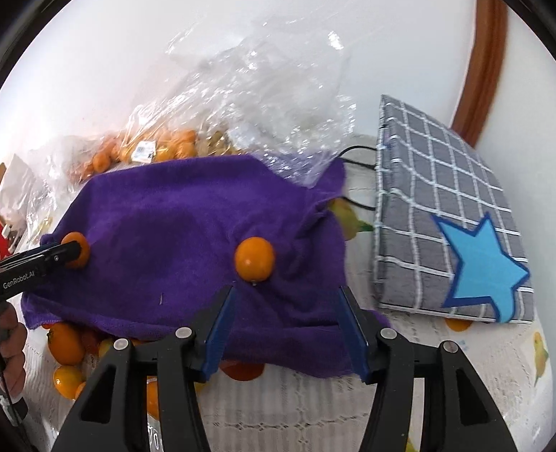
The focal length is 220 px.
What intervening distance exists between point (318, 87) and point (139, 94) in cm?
34.9

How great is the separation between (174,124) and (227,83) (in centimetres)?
11.3

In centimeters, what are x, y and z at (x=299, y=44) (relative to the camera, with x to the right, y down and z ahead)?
(3.4, -31.2, 28.4)

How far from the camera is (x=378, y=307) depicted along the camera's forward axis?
16.1cm

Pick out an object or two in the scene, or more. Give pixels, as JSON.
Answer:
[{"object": "blue star", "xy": [486, 266]}, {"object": "mandarin", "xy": [78, 254]}]

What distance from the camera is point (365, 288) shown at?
6.93 inches

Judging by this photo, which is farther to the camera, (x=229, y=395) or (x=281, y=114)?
(x=281, y=114)

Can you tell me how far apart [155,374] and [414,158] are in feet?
1.026

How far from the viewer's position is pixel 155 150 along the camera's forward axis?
302 mm

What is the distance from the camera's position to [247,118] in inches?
10.22

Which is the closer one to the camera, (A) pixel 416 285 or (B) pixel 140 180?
(A) pixel 416 285

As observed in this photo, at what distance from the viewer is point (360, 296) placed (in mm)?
171

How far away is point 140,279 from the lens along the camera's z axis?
175mm

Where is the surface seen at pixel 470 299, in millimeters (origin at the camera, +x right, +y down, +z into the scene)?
(171, 64, 133)

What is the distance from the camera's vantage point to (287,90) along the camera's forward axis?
0.235 m

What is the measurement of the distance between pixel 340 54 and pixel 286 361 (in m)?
0.253

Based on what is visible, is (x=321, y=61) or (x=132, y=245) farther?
(x=132, y=245)

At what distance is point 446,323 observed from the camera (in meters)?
0.141
